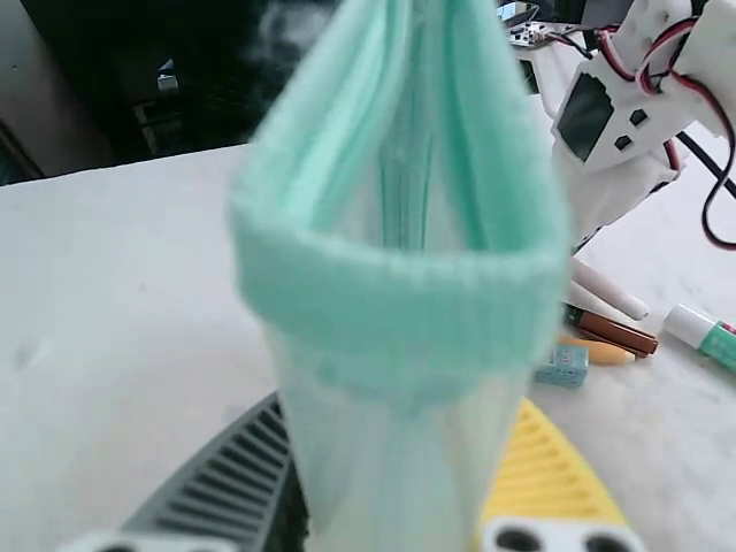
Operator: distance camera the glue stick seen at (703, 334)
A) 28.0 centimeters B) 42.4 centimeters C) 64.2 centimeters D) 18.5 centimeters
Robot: A)
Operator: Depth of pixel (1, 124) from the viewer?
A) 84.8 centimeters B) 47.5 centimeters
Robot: A)
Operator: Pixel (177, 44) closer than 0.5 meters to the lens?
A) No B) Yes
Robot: A)
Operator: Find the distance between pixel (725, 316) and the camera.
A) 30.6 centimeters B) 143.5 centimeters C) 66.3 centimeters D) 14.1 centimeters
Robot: A)
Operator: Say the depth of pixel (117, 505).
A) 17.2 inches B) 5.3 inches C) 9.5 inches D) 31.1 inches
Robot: C)
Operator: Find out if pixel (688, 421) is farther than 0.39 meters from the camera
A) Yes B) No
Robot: B)
